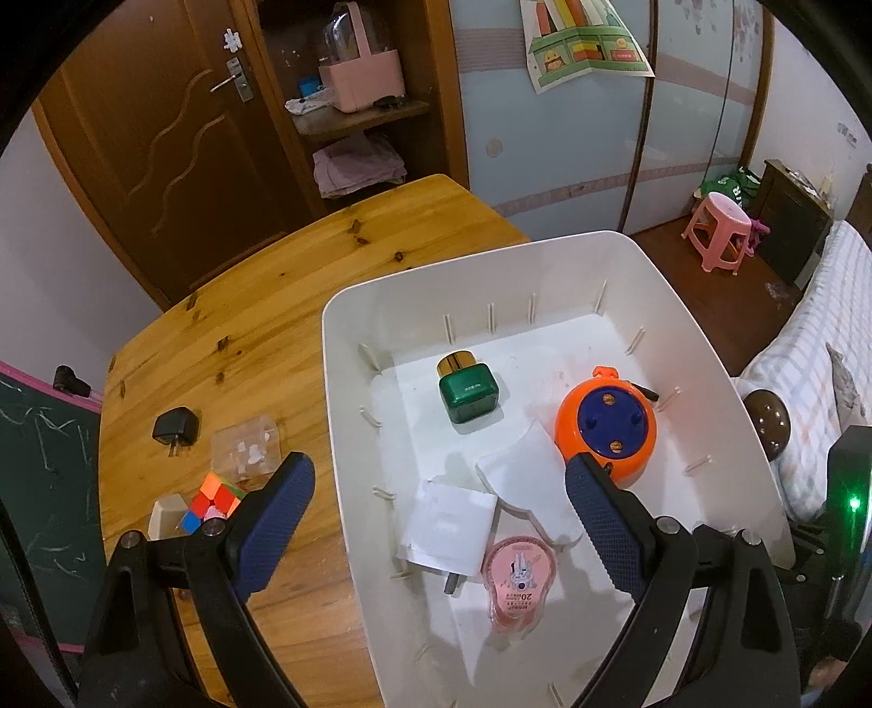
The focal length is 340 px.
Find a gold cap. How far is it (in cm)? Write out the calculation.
Pixel: (456, 362)
Opposite edges: (437, 369), (473, 355)
Size in the image = √((473 − 437)² + (369 − 355)²) = 39 px
True size ≈ 2.9 cm
Distance from the camera = focal length × true size ÷ size in the image = 340 × 2.9 ÷ 39 = 25.3 cm
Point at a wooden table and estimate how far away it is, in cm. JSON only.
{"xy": [262, 304], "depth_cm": 37.1}
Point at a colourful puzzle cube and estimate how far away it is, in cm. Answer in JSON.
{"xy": [220, 499], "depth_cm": 19.3}
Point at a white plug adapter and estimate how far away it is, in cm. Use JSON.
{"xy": [453, 527], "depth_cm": 19.1}
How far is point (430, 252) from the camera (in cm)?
37.4
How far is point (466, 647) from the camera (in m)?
0.17
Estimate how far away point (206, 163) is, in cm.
86.8
